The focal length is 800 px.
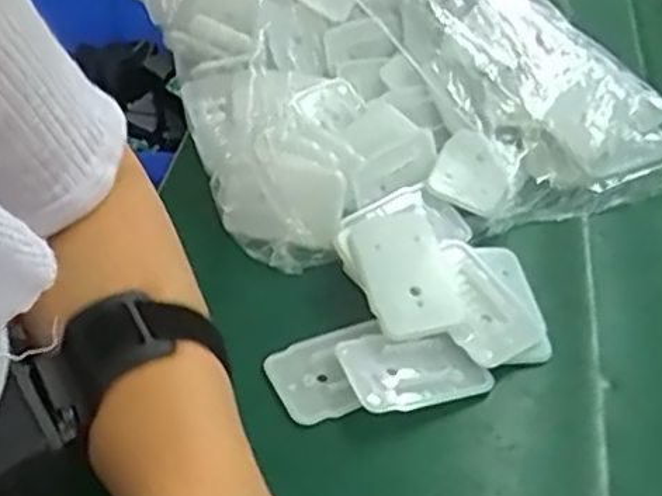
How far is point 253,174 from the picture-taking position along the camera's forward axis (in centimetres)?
44.0

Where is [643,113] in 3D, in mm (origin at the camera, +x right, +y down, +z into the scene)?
(176, -76, 474)

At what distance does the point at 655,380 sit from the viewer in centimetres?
48.9

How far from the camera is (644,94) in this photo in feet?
1.551

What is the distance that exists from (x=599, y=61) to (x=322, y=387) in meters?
0.272

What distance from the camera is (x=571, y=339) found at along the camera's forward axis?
401 mm

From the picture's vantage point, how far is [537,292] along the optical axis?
41.9 cm

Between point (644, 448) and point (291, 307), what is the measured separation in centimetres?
25.1

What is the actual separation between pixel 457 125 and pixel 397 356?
0.167 meters

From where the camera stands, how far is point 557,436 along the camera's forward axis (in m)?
0.358

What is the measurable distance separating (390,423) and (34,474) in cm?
15.7

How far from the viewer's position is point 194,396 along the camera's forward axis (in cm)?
27.4

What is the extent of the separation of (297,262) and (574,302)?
144 millimetres

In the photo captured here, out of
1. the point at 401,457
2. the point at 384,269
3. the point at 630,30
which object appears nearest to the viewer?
the point at 401,457

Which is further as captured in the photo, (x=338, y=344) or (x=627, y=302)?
(x=627, y=302)

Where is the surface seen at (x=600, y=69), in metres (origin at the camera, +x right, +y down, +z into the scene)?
(0.159, -0.105, 0.494)

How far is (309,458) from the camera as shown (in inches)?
13.92

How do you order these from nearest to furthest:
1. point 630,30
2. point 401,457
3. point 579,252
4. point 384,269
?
1. point 401,457
2. point 384,269
3. point 579,252
4. point 630,30

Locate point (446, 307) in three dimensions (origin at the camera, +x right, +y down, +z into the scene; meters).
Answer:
(0.054, 0.028, 0.381)

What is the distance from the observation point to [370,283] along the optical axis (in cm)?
39.3

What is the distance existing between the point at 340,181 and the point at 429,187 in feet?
0.210

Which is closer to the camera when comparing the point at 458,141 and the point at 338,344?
the point at 338,344

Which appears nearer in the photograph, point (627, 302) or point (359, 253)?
point (359, 253)
